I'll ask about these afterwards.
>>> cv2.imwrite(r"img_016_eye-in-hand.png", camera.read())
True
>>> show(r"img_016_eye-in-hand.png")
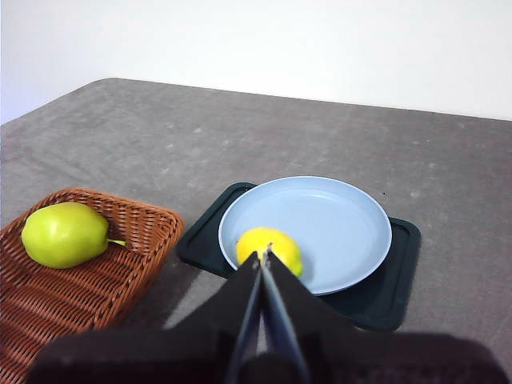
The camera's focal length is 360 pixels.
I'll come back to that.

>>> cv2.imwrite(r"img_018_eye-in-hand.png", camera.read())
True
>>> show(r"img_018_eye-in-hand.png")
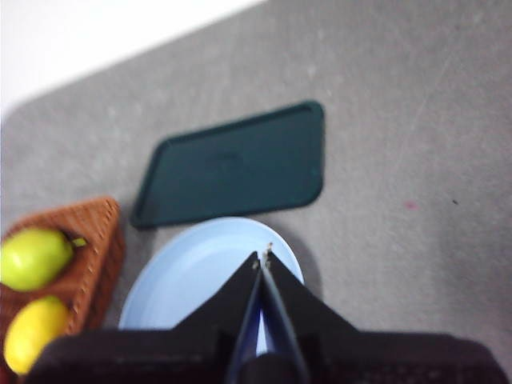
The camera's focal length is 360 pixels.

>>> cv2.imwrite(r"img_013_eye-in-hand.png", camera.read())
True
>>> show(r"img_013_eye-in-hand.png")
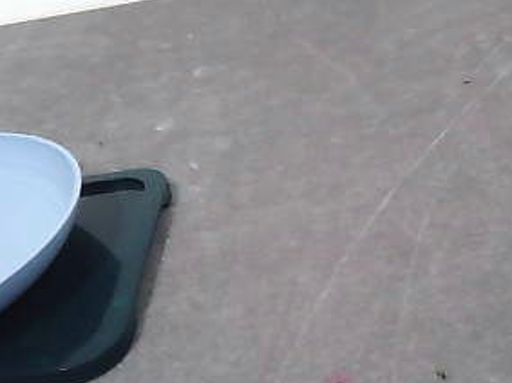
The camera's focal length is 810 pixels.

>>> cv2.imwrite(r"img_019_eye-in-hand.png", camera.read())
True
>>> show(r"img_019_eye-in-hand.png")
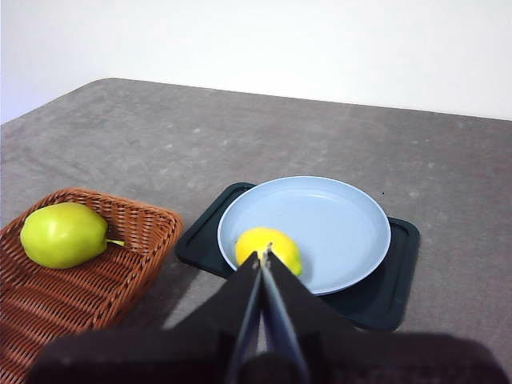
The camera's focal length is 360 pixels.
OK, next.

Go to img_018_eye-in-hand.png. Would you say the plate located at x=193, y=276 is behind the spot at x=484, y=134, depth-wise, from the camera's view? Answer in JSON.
{"answer": true}
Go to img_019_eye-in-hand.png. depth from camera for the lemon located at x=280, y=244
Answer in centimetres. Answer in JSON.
{"answer_cm": 36.5}
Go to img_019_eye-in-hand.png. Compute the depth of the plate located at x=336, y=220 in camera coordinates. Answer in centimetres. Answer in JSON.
{"answer_cm": 45.5}
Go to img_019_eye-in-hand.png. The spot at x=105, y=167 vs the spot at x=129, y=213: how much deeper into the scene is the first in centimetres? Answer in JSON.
{"answer_cm": 19.3}
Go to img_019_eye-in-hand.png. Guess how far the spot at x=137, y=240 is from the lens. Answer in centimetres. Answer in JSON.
{"answer_cm": 44.1}
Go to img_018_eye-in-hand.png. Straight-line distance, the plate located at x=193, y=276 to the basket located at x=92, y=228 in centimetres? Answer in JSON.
{"answer_cm": 17.0}
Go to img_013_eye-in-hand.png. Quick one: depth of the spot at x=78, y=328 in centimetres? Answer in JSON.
{"answer_cm": 34.4}
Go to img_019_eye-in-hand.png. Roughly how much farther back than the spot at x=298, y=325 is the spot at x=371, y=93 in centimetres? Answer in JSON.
{"answer_cm": 65.2}
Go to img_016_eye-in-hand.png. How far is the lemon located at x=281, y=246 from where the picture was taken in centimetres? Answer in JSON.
{"answer_cm": 36.3}
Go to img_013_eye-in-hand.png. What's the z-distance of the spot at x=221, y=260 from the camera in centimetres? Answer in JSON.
{"answer_cm": 37.8}
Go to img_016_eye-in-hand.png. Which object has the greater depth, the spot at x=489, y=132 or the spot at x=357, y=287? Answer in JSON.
{"answer": "spot at x=489, y=132"}
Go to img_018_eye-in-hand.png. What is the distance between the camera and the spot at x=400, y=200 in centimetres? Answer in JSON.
{"answer_cm": 35.1}
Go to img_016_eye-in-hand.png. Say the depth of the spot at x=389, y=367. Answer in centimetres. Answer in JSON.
{"answer_cm": 5.2}
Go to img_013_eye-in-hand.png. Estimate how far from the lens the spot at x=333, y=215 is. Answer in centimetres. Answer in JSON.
{"answer_cm": 39.2}
